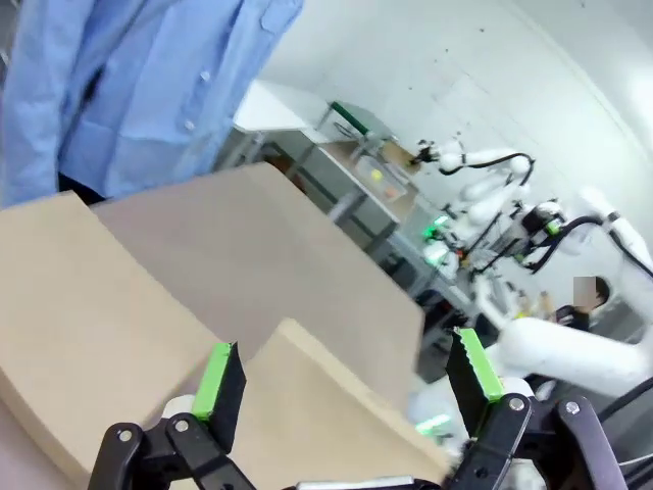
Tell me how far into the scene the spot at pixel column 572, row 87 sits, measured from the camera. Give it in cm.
234 cm.
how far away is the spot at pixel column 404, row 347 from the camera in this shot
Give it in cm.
About 78 cm.
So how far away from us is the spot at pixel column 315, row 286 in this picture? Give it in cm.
Somewhere near 72 cm.
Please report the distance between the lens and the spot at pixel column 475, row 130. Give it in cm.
It's 274 cm away.
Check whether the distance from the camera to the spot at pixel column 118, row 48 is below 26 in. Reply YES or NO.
YES
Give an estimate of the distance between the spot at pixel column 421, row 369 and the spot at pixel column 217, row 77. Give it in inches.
roughly 93 in
